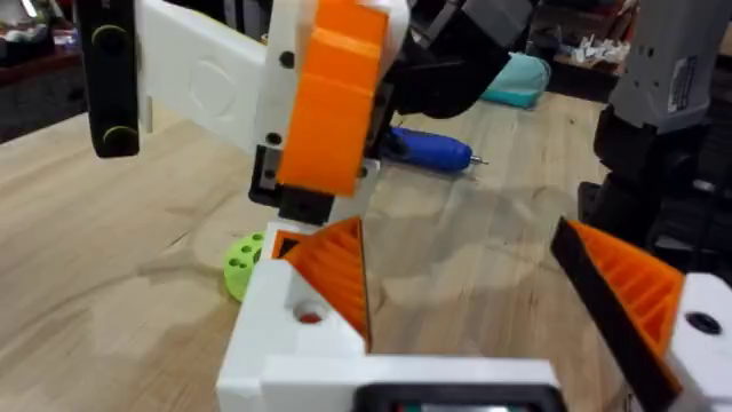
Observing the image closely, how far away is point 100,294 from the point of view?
35.4 centimetres

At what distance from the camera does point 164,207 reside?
453mm

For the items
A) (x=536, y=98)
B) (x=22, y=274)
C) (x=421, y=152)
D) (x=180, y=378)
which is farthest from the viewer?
(x=536, y=98)

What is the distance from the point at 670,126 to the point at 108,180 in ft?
1.890

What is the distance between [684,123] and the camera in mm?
352

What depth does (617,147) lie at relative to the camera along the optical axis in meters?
0.393

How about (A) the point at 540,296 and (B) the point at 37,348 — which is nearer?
(B) the point at 37,348

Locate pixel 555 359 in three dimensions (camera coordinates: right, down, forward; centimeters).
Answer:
(15.3, 11.9, 33.1)

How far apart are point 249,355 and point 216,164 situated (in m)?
0.475

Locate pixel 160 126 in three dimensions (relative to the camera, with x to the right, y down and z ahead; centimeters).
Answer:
(-29.3, -12.1, 60.3)

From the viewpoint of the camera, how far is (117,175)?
49.8cm

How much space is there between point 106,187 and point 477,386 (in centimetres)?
51.1

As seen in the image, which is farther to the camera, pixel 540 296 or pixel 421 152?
pixel 421 152

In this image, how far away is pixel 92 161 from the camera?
518 mm

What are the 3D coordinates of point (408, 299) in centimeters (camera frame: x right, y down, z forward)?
(4.1, 7.9, 37.1)

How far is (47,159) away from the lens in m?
0.515

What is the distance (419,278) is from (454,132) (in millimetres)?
335

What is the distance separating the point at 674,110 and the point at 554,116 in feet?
1.316

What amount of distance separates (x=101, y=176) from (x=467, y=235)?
16.94 inches

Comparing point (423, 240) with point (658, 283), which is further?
point (423, 240)

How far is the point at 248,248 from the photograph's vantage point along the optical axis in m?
0.398

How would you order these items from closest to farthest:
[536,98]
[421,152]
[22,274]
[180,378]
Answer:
1. [180,378]
2. [22,274]
3. [421,152]
4. [536,98]

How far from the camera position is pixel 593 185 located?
521 mm
